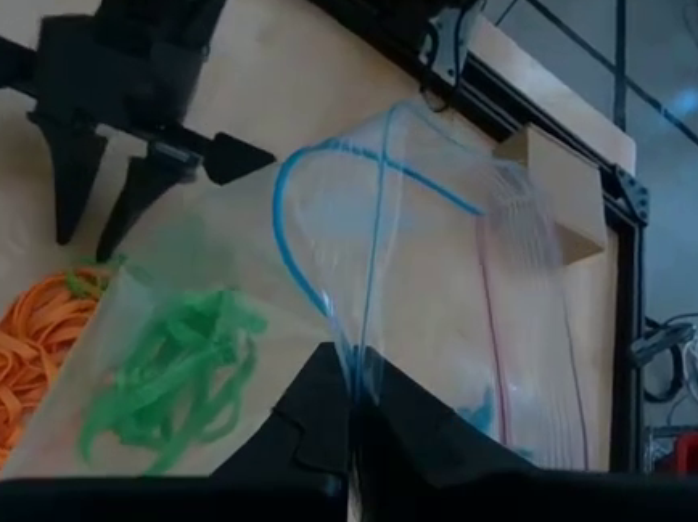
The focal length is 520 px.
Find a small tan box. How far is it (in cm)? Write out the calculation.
Pixel: (563, 174)
Edges: (525, 129), (603, 249)
Size in pixels = sqrt((603 - 525)^2 + (249 - 129)^2) = 143 px
Actual size: about 14.3 cm
Depth = focal length * actual size / size in pixels = 520 * 14.3 / 143 = 52.0 cm
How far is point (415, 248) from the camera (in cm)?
47.2
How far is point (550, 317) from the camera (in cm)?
51.8
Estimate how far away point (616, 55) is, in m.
2.763
